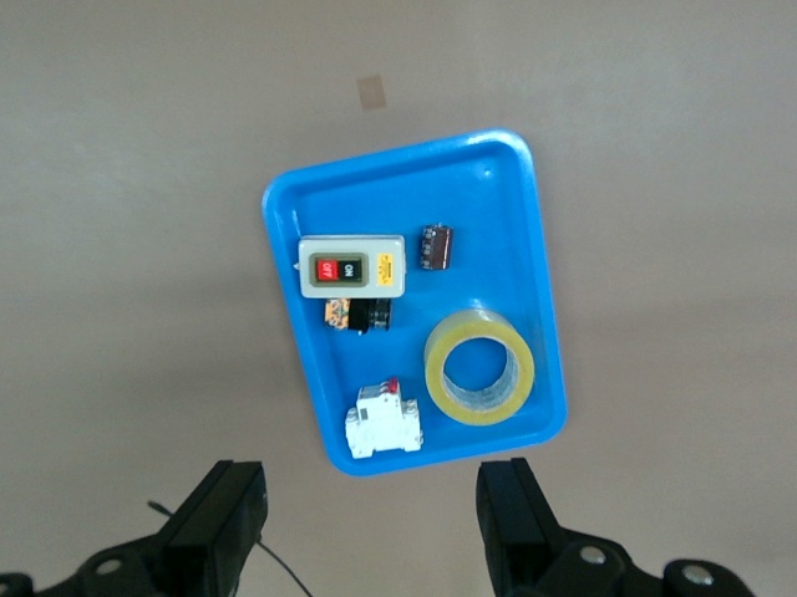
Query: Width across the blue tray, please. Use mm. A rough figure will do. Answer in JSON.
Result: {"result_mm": 259}
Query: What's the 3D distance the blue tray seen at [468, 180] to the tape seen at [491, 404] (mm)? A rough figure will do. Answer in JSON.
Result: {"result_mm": 230}
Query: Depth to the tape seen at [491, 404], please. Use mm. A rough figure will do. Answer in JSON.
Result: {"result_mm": 499}
